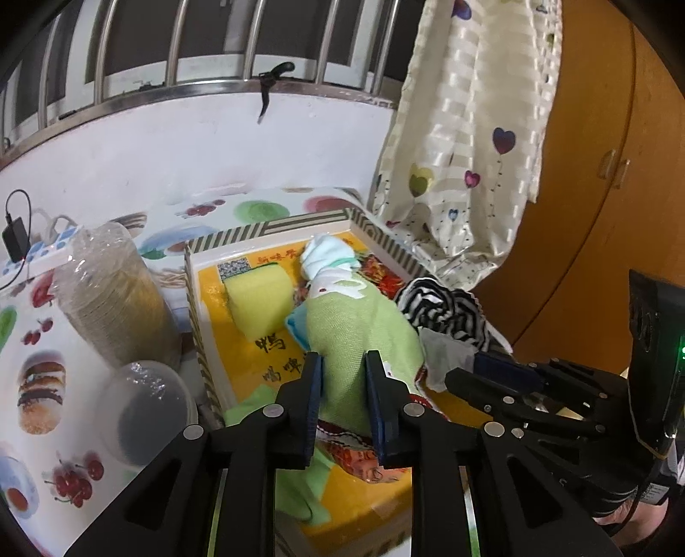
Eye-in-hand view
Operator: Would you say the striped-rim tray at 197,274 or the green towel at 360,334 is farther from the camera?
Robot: The striped-rim tray is more distant.
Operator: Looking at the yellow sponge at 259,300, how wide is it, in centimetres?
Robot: 5.4 cm or so.
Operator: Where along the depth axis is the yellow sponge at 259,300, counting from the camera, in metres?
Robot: The yellow sponge at 259,300 sits about 0.191 m away.
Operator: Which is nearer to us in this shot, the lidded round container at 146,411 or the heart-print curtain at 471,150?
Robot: The lidded round container sits closer.
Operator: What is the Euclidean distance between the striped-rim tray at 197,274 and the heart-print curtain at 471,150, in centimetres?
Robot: approx 64.9 cm
